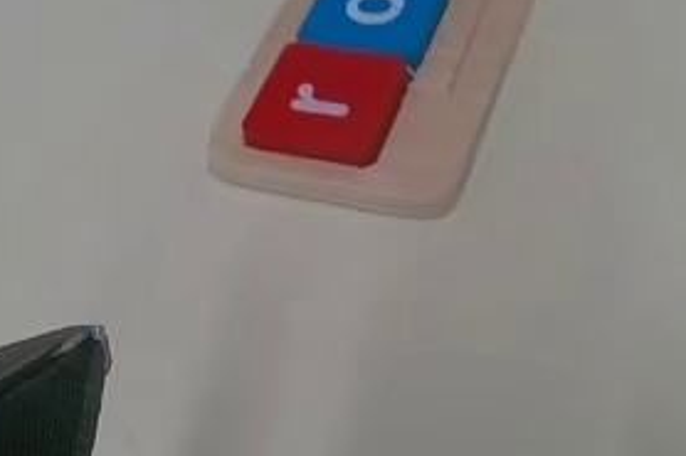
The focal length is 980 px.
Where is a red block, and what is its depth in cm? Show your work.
Position in the image: (326, 102)
Edge pixels: (260, 92), (397, 115)
Span in pixels = √((397 - 260)² + (115 - 92)²) = 139 px
Physical span ≈ 3.6 cm
Depth = focal length × physical span / span in pixels = 980 × 3.6 / 139 = 25.4 cm
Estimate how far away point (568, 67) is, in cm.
24.1
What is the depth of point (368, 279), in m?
0.21
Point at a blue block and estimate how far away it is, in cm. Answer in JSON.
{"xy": [383, 13], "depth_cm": 25.3}
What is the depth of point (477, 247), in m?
0.21
